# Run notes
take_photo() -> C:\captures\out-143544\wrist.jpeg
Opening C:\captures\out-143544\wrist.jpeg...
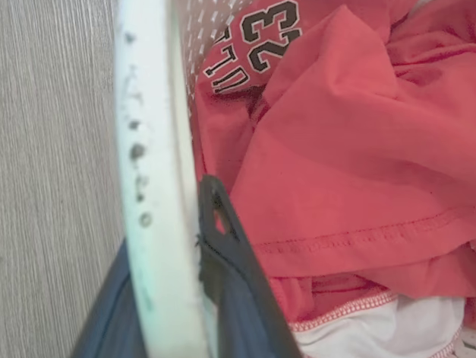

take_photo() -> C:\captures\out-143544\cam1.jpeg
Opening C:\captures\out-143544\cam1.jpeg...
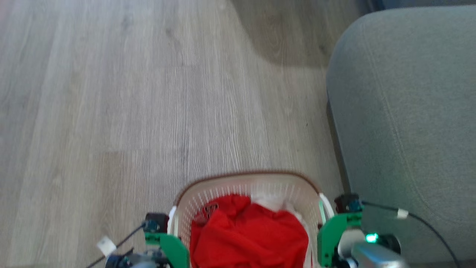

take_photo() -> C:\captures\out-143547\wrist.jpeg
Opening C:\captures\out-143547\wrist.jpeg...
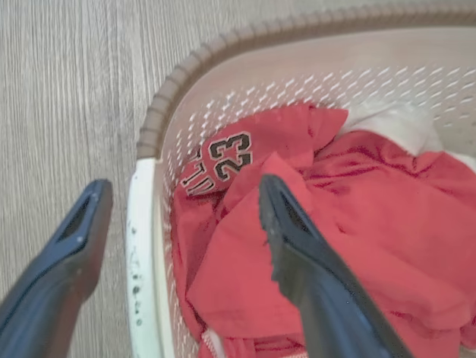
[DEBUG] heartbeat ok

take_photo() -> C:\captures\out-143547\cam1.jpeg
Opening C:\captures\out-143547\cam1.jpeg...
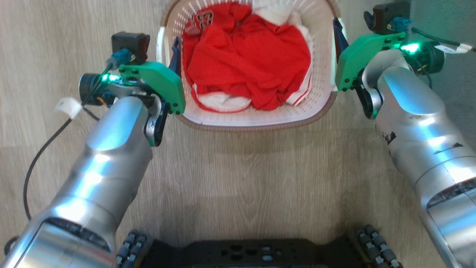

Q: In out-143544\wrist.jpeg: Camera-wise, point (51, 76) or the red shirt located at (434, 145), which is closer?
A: the red shirt located at (434, 145)
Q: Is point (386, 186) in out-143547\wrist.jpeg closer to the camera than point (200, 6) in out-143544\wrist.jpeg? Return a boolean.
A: false
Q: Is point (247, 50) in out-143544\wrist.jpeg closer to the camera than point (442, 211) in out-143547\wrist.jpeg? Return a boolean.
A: true
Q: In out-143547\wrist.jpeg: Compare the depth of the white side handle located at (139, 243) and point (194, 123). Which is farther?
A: point (194, 123)
